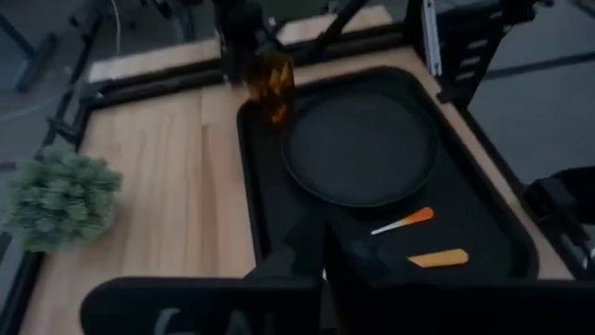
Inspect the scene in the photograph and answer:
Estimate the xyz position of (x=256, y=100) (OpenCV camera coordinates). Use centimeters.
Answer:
(-8.6, -13.8, 59.9)

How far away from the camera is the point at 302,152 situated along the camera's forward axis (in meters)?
0.535

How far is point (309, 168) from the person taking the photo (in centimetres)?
51.7

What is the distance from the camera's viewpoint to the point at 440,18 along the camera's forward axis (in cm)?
66.9

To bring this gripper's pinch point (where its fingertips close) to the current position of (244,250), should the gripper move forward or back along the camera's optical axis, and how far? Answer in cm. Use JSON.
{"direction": "forward", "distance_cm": 34.0}

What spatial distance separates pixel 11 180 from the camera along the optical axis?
0.387 metres

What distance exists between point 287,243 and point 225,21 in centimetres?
60.0

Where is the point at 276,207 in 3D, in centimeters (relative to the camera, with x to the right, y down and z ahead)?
(-3.7, 5.9, 48.8)

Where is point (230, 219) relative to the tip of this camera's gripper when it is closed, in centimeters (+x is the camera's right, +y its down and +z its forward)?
(-12.2, 5.9, 37.4)

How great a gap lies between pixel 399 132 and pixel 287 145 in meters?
0.200

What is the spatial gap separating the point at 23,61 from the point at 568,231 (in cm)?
424.9

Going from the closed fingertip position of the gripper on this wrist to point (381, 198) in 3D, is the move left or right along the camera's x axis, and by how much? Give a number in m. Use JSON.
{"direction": "right", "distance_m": 0.115}

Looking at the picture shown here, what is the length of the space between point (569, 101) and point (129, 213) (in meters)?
2.375

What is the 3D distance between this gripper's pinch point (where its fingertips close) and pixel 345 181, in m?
0.389

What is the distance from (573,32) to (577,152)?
1.222 meters

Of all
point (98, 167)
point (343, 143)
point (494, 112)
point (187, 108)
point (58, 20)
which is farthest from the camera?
point (58, 20)

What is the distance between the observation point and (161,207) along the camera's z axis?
0.509 meters

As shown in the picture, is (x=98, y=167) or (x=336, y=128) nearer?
(x=98, y=167)

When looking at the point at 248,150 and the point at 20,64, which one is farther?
the point at 20,64

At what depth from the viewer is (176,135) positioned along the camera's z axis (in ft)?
2.008

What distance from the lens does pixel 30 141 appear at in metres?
2.276

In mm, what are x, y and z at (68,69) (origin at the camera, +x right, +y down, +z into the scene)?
(-2240, -977, 2883)

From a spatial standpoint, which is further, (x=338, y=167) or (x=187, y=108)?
(x=187, y=108)

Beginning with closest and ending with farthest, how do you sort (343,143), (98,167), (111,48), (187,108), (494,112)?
(98,167) → (343,143) → (187,108) → (494,112) → (111,48)

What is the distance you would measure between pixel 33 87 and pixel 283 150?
340.5 cm

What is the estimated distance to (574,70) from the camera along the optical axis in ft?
6.451

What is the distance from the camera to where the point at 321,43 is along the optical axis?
2.201ft
